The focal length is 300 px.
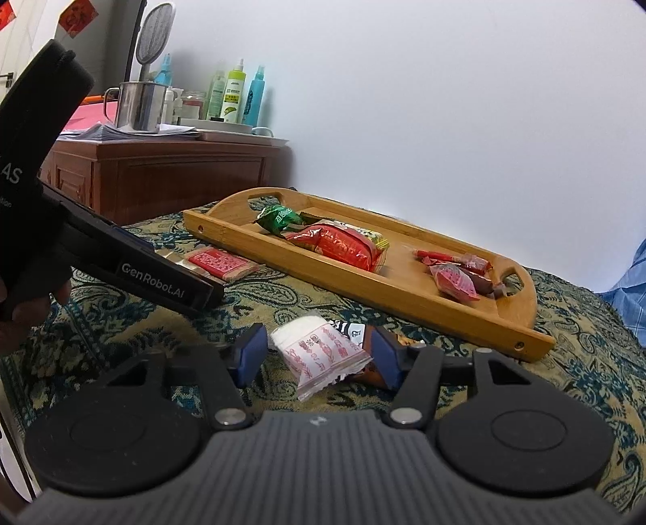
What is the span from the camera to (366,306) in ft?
0.788

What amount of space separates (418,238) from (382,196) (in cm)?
27.8

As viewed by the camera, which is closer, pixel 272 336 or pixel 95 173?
pixel 272 336

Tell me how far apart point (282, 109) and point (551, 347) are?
78.4 centimetres

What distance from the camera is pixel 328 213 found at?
482 mm

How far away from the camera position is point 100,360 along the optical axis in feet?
0.437

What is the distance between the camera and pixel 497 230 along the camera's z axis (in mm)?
596

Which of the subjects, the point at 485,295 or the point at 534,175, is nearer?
the point at 485,295

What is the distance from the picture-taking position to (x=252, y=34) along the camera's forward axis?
70.6 centimetres

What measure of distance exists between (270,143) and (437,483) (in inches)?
28.24

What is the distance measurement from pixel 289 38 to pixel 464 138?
53.6 centimetres

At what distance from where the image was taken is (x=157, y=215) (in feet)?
1.482

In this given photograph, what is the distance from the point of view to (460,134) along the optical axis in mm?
579

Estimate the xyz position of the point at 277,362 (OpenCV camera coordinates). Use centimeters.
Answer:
(-2.2, 5.5, 15.0)

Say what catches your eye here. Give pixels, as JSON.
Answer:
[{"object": "brown-and-black packet", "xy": [373, 373]}]

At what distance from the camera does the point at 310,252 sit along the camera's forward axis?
0.251 metres

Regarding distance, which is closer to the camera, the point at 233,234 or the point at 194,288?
the point at 194,288

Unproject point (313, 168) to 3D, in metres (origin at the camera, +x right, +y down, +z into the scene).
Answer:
(-0.015, -0.228, 0.747)
